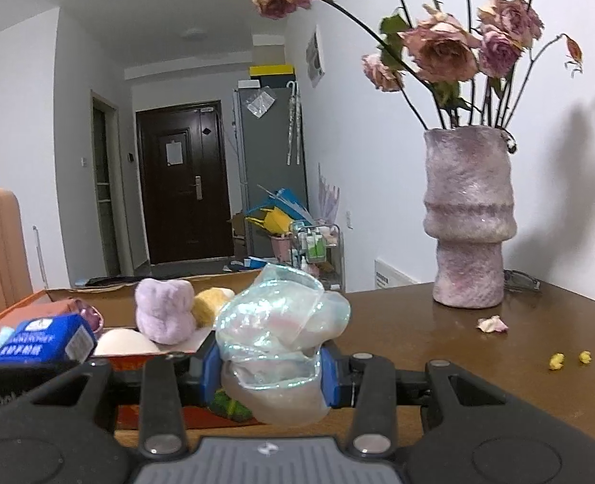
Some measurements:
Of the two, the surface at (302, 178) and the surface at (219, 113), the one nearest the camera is the surface at (302, 178).
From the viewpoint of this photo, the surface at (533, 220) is 0.56 meters away.
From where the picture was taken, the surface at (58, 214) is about 2.32 meters away.
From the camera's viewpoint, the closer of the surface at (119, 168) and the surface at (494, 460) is the surface at (494, 460).
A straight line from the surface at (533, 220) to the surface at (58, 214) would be 2.89 meters long.
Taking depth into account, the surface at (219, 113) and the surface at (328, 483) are 4.94 meters apart.
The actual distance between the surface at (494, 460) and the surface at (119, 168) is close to 4.34 meters.
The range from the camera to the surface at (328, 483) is 0.05 meters.
